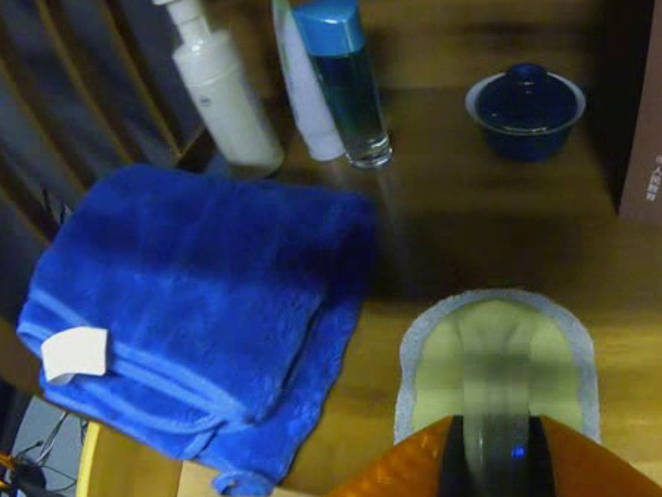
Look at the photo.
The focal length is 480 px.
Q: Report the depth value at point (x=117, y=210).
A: 26.5 cm.
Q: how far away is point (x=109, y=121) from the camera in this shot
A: 31.6 cm.
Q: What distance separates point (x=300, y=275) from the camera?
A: 22.1 cm.
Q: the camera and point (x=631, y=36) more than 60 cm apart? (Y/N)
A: N.
